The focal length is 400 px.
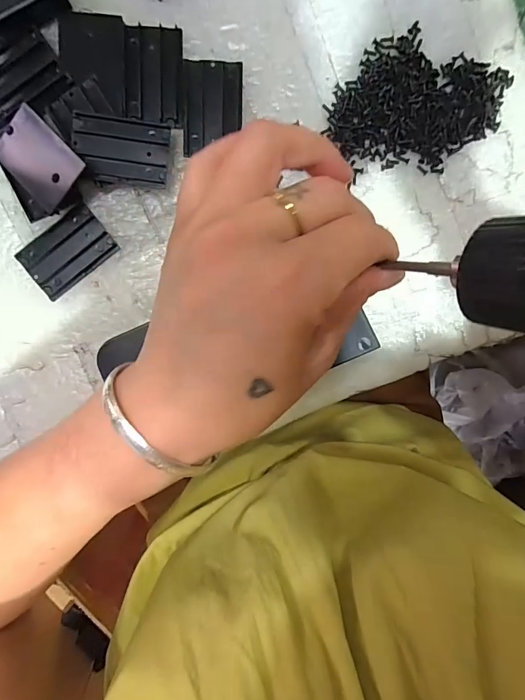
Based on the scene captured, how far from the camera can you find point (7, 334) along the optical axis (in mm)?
255

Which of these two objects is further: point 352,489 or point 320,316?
point 352,489

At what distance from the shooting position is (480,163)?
10.09 inches

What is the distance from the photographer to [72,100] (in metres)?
0.231

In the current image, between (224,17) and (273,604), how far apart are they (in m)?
0.319

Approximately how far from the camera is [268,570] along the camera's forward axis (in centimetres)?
19.5

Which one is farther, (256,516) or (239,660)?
(256,516)

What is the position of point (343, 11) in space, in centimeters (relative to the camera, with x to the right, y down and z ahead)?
(4.9, -20.2, 23.9)

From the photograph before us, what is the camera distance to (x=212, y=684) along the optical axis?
15.5 centimetres

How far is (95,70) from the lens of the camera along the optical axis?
232 millimetres

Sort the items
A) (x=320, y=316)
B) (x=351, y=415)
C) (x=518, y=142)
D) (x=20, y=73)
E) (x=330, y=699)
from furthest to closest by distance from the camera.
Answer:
1. (x=351, y=415)
2. (x=518, y=142)
3. (x=20, y=73)
4. (x=330, y=699)
5. (x=320, y=316)

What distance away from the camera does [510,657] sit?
0.138 metres

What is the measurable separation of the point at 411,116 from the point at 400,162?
26 mm

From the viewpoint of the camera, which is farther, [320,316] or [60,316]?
[60,316]

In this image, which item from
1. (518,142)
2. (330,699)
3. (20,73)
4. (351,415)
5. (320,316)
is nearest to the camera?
(320,316)

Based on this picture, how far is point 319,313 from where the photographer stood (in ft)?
0.392

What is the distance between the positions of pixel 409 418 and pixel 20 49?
14.91 inches

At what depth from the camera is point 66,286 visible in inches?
10.00

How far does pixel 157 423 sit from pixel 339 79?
0.764 feet

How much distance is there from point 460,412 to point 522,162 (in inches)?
26.19

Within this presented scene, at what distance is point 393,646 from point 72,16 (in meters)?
0.355

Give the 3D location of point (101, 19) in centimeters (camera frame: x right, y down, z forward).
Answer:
(-9.3, -19.2, 23.2)

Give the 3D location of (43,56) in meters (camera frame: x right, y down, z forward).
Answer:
(-0.125, -0.168, 0.228)
